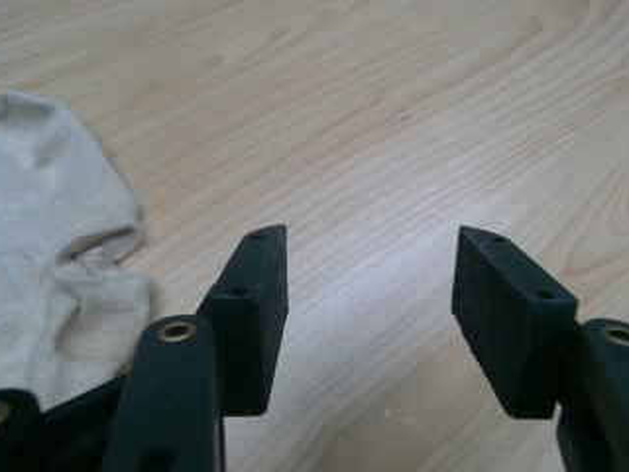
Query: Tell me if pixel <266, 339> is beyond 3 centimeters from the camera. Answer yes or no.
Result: yes
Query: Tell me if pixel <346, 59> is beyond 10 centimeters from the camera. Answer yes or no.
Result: yes
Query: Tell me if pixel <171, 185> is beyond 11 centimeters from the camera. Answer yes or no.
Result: yes
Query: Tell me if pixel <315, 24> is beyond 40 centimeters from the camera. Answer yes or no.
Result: no
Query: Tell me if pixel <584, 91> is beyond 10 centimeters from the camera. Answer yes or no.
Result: yes
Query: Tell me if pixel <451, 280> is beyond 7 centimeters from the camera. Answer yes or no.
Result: yes
